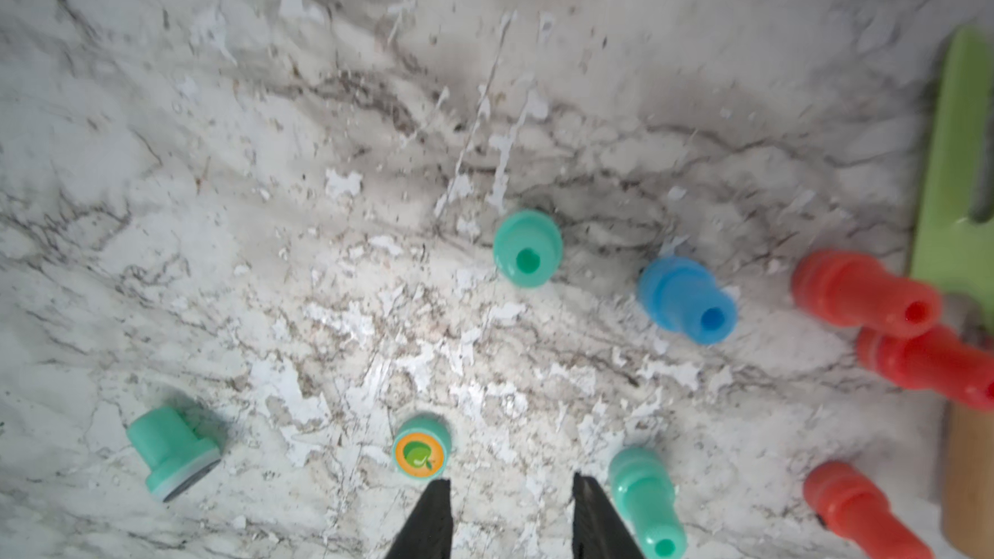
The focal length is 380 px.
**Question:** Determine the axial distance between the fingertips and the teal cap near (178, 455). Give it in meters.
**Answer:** 0.052

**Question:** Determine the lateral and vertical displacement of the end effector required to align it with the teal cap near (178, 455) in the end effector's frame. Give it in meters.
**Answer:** left 0.141; down 0.045

